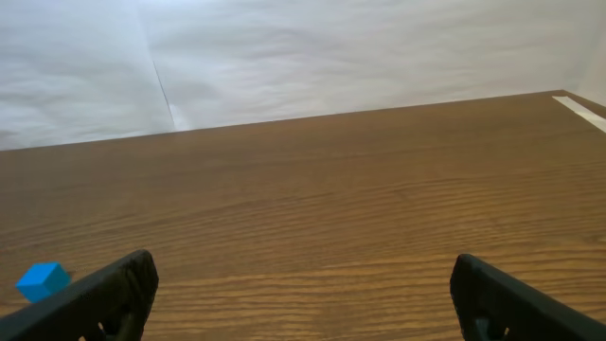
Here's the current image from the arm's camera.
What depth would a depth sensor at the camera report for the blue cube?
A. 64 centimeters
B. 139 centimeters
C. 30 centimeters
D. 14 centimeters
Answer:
C
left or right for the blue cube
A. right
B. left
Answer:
B
